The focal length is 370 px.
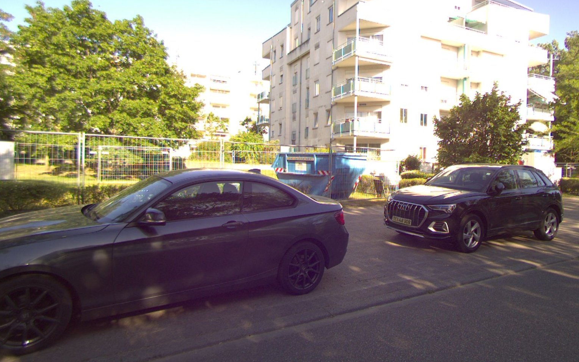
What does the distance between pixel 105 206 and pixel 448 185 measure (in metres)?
5.93

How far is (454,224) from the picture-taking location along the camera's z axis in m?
6.60

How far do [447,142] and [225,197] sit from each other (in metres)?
16.8

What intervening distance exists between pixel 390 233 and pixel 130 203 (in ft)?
18.0

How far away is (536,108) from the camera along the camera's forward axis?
34032 millimetres

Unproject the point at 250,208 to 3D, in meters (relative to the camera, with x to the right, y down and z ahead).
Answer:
(-0.44, 0.29, 4.32)

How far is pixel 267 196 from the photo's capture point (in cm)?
529

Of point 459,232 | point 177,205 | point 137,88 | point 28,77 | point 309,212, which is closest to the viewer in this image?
point 309,212

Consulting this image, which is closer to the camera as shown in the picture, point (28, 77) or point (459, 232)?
point (459, 232)

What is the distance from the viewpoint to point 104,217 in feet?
12.0

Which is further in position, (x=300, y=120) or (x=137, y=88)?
(x=300, y=120)

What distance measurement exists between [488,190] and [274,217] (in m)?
4.78

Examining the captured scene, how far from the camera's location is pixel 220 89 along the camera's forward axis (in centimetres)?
7746

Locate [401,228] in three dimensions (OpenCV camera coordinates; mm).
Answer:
(2148, 869, 7021)

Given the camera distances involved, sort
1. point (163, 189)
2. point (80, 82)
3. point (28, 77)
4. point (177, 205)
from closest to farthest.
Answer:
point (163, 189)
point (177, 205)
point (80, 82)
point (28, 77)

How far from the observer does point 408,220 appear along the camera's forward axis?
6893 millimetres

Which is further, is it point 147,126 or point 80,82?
point 147,126

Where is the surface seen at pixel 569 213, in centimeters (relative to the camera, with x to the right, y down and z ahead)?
(899, 101, 1145)

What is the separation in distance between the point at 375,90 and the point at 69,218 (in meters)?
25.5

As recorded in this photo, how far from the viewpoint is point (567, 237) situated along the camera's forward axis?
26.0 feet

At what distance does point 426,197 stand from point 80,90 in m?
20.5

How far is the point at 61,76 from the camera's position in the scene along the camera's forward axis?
67.2 feet

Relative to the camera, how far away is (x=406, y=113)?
1128 inches
